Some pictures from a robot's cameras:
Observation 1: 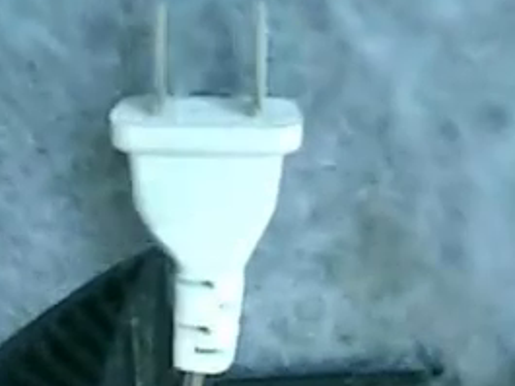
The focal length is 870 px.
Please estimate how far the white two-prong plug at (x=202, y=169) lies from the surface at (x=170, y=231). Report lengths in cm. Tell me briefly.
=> Approximately 0.9 centimetres.
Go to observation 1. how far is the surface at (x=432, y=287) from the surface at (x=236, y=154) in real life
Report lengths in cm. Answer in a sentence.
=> It comes to 3.9 centimetres.
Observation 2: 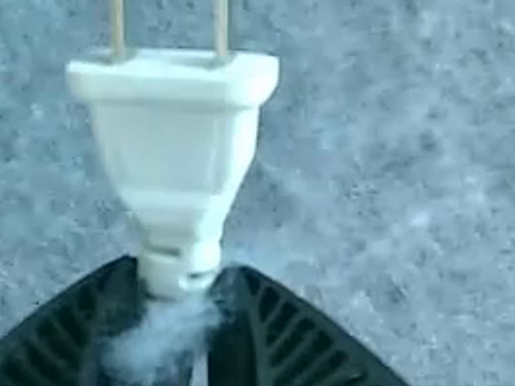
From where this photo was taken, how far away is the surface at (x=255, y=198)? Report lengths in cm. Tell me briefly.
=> Estimated at 17.1 centimetres.
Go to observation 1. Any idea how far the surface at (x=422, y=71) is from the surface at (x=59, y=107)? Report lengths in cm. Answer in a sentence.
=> The distance is about 4.9 centimetres.
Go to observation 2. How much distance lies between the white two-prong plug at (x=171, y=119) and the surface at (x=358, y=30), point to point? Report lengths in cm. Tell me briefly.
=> Roughly 8.5 centimetres in a straight line.
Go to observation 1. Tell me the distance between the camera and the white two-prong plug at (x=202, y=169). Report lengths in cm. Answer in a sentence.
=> I'd estimate 10.9 centimetres.
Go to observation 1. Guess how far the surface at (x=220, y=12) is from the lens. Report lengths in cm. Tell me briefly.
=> Roughly 11.2 centimetres from the viewpoint.
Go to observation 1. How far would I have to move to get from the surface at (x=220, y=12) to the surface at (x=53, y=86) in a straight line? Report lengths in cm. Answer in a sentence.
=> It's about 2.4 centimetres.
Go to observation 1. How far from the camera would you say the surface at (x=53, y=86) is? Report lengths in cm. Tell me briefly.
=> Around 11.4 centimetres.
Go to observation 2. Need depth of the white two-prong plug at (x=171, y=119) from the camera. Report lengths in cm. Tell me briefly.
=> Maybe 10.3 centimetres.
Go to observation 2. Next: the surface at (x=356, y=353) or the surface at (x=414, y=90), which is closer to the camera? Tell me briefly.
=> The surface at (x=356, y=353).
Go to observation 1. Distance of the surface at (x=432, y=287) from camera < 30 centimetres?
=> Yes
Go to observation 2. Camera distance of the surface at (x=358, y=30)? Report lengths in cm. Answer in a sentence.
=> It's roughly 17.8 centimetres from the lens.
